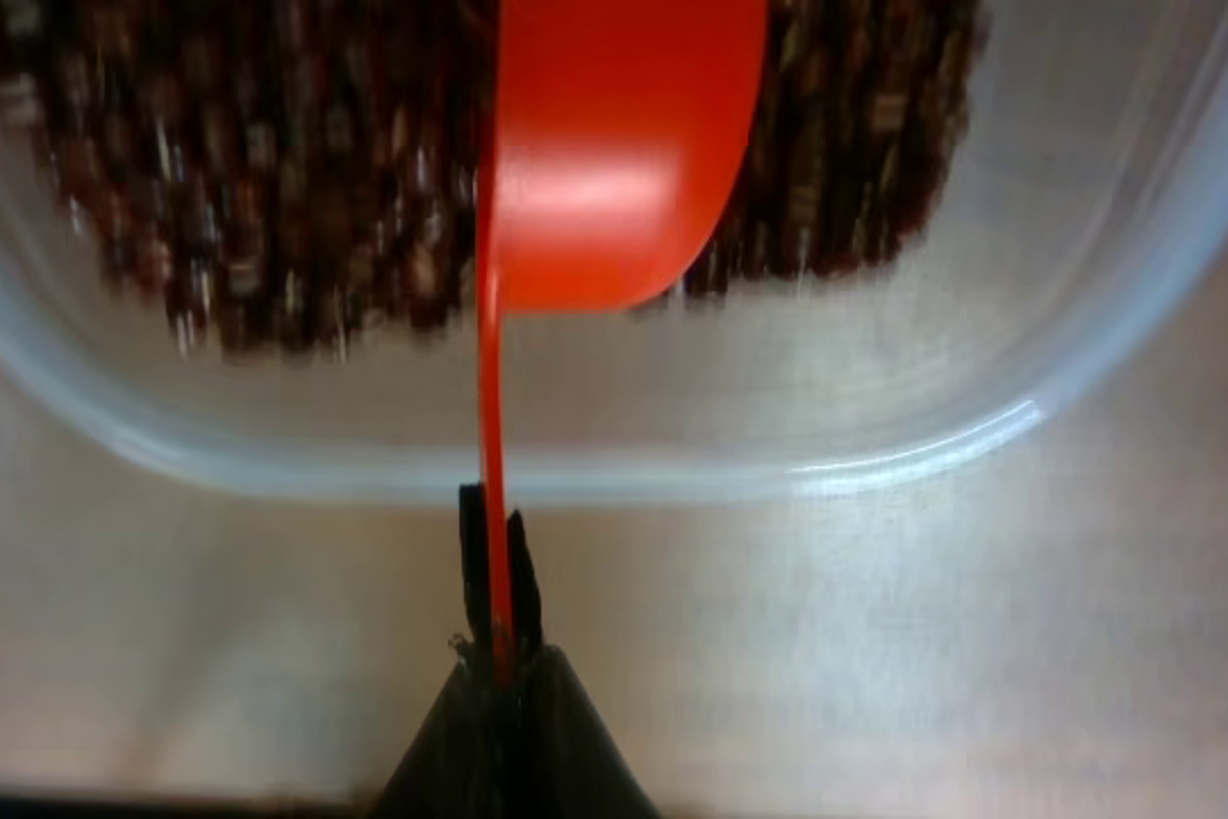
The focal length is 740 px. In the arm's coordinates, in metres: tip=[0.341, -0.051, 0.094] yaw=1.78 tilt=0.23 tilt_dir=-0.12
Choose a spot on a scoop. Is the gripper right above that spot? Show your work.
Scoop: at (628, 71)
Spot straight below the gripper: (559, 292)
Error right in the picture ≈ 0.009 m
Error up in the picture ≈ 0.066 m
Picture right, in the arm's axes = (cos(yaw), sin(yaw)) = (cos(1.78), sin(1.78)) = (-0.208, 0.978)
Picture up, in the arm's axes = (-sin(yaw), cos(yaw)) = (-0.978, -0.208)
Move = error right · picture right + error up · picture up = 0.009 · (-0.208, 0.978) + 0.066 · (-0.978, -0.208) = (-0.066, -0.005) m
Goal = tip + move = (0.341, -0.051) + (-0.066, -0.005) = (0.275, -0.056) m
Distance to move = √((-0.066)² + (-0.005)²) = 0.066 m
Lined up (within 0.02 m)? 0.066 ≥ 0.02, so no
